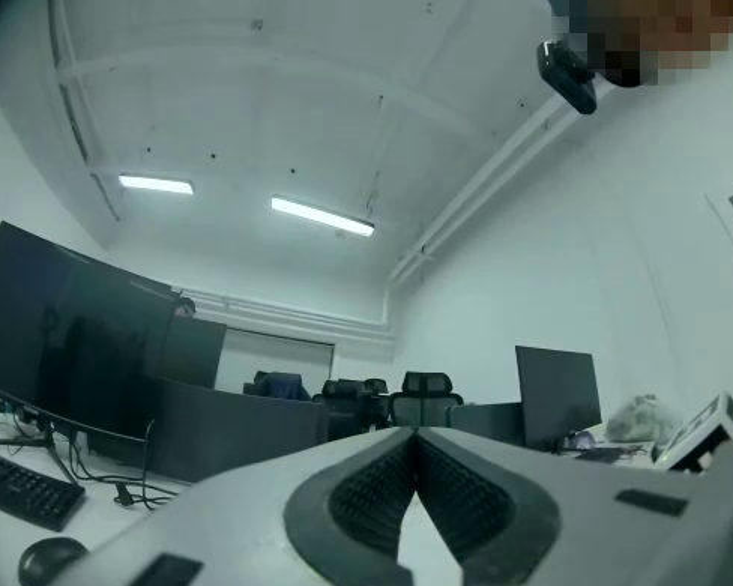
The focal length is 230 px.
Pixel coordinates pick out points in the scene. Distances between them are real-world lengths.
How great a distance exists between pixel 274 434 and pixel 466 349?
1.992m

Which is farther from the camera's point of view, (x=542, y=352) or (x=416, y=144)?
(x=416, y=144)

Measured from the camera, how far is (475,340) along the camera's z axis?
6.407 feet

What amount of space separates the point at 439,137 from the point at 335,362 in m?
3.315

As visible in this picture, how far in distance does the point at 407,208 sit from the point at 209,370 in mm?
2790

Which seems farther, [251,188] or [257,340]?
[257,340]

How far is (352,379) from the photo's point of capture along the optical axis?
344.4cm

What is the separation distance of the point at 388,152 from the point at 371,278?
2083mm

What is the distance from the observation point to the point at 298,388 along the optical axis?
1.699 m

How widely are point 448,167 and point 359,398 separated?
2.761m

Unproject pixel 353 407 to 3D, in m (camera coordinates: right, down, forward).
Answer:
(-0.166, 1.232, 2.280)

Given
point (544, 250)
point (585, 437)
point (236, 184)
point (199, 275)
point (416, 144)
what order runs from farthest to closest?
point (199, 275) → point (236, 184) → point (416, 144) → point (544, 250) → point (585, 437)

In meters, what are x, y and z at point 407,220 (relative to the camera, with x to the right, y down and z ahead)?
(0.551, -1.020, 3.049)

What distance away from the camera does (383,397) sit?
2.518 metres

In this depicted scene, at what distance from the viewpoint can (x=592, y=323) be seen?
37.68 inches

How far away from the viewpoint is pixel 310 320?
335.1 cm

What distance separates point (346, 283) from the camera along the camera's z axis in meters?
3.763

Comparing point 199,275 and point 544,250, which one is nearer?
point 544,250

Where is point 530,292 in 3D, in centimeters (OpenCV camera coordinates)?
(126.5, -2.5, 147.4)

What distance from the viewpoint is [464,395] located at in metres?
1.883

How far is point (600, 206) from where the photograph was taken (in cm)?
100.5

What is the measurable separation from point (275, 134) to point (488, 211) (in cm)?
247.6

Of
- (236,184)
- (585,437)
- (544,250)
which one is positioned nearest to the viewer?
(585,437)
